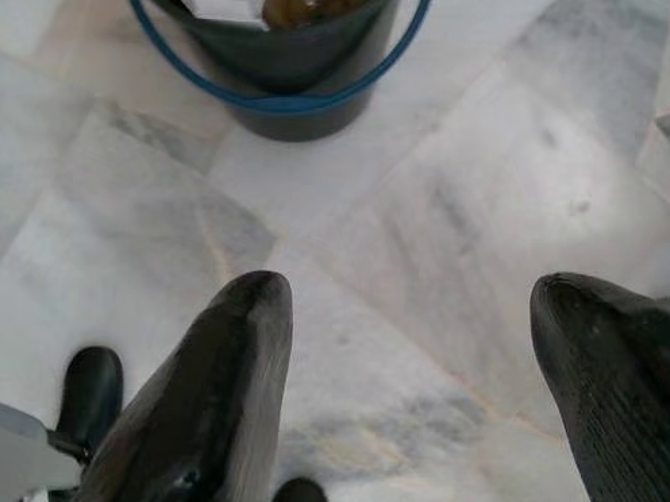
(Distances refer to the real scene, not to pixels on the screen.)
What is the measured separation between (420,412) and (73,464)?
39.5 centimetres

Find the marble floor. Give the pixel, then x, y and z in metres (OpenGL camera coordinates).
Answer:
(481, 204), at (0.199, 0.064, -0.750)

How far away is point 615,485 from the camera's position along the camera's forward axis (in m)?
0.072

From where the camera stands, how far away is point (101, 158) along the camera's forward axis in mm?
757

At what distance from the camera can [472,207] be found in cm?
74.9

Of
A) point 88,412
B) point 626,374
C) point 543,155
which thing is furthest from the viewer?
point 543,155

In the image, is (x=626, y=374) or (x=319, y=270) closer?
(x=626, y=374)

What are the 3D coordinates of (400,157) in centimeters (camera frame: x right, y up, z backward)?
(8.9, 13.0, -75.9)

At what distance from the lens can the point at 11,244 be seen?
0.732 meters

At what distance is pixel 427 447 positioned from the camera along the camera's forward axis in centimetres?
68.0

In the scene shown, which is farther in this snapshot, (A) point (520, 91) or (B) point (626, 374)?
(A) point (520, 91)

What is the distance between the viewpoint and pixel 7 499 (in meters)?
0.432

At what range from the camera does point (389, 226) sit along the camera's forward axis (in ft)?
2.424

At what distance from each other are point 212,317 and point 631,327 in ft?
0.180

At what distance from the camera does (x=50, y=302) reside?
715mm

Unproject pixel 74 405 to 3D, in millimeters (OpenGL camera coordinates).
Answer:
(-306, -182, -641)

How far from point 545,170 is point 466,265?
0.179m
